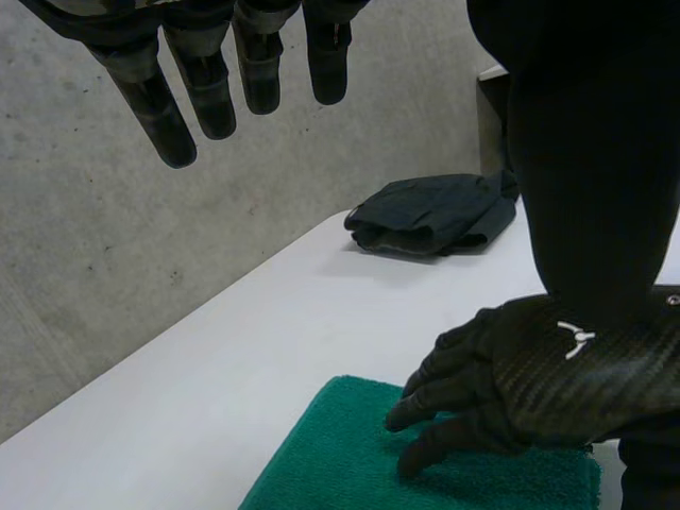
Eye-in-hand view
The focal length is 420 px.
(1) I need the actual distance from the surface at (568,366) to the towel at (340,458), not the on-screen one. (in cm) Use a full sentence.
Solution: The distance of the surface at (568,366) from the towel at (340,458) is about 18.7 centimeters.
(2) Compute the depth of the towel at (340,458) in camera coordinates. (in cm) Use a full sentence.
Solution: The estimated depth of the towel at (340,458) from the camera is 30.9 centimeters.
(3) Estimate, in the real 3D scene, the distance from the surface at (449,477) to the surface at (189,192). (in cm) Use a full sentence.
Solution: Measured point to point, the surface at (449,477) and the surface at (189,192) are 64.7 centimeters apart.
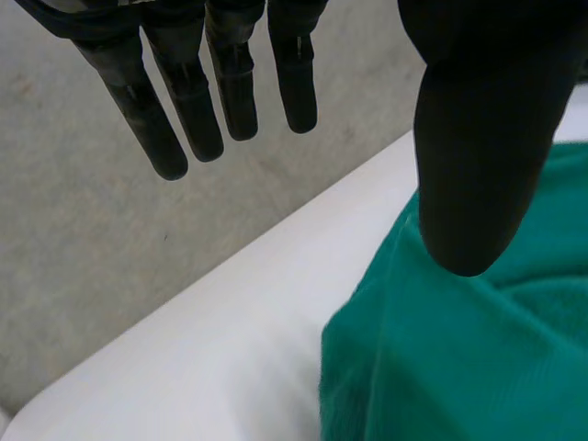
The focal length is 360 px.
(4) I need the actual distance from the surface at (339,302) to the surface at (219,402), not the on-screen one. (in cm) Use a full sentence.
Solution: The distance of the surface at (339,302) from the surface at (219,402) is about 14.7 centimeters.
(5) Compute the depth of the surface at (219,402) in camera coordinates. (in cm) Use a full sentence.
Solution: The estimated depth of the surface at (219,402) from the camera is 32.7 centimeters.
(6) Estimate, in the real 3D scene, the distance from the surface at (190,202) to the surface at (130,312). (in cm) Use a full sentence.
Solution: Measured point to point, the surface at (190,202) and the surface at (130,312) are 22.3 centimeters apart.
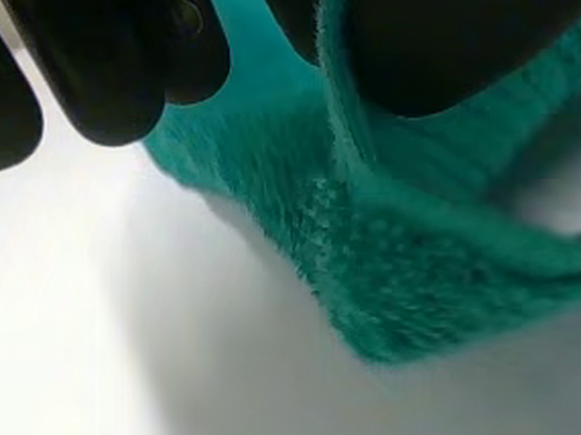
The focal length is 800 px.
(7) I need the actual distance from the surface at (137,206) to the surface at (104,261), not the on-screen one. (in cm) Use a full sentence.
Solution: The distance of the surface at (137,206) from the surface at (104,261) is about 2.4 centimeters.
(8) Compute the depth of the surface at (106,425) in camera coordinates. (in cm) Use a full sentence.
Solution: The estimated depth of the surface at (106,425) from the camera is 21.1 centimeters.
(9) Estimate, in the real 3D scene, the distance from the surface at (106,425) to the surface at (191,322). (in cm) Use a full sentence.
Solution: Measured point to point, the surface at (106,425) and the surface at (191,322) are 3.5 centimeters apart.
